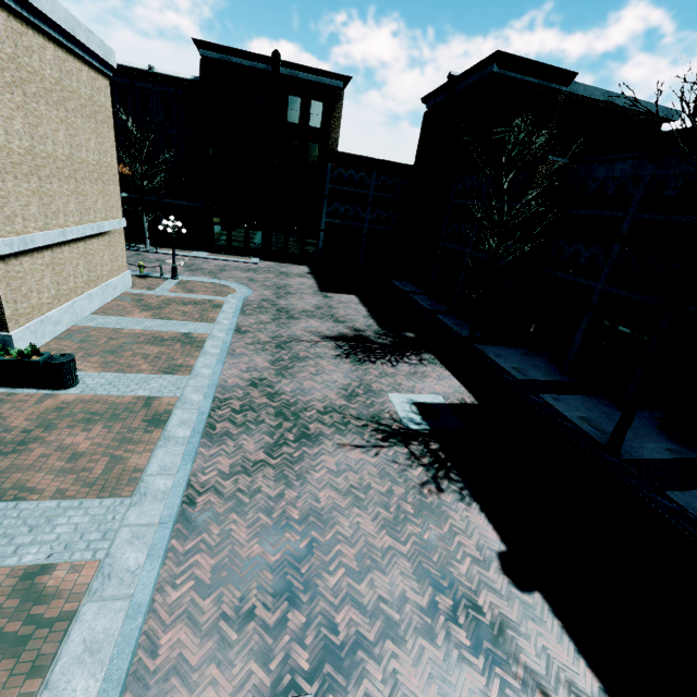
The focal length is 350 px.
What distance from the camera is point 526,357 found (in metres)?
17.5

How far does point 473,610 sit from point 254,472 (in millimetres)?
5036

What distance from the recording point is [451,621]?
567 cm

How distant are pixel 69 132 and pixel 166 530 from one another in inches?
578

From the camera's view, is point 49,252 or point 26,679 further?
point 49,252

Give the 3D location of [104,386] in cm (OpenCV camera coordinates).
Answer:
(-705, 108, 1005)

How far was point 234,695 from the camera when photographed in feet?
14.7

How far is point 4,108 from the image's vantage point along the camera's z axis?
31.9 feet

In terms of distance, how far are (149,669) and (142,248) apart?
99.8 feet

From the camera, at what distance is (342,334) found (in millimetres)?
17156

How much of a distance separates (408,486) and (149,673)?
18.4 feet

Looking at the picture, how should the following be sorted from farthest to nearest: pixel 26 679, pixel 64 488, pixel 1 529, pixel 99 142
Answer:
pixel 99 142
pixel 64 488
pixel 1 529
pixel 26 679

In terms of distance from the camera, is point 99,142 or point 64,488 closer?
point 64,488

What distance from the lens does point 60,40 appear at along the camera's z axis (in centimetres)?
1185

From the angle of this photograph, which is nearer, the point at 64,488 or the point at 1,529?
the point at 1,529

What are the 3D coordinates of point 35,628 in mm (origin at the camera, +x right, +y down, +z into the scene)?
(-4236, 3794, 4715)

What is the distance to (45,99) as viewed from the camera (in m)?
11.3

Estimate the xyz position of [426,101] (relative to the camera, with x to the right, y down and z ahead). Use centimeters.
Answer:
(664, -2105, 2973)

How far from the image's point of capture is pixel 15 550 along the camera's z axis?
557 centimetres

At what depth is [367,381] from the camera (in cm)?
1297

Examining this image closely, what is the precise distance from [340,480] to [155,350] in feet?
28.4

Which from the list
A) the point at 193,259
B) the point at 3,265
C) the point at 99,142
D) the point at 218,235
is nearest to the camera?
the point at 3,265

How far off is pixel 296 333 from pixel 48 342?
357 inches
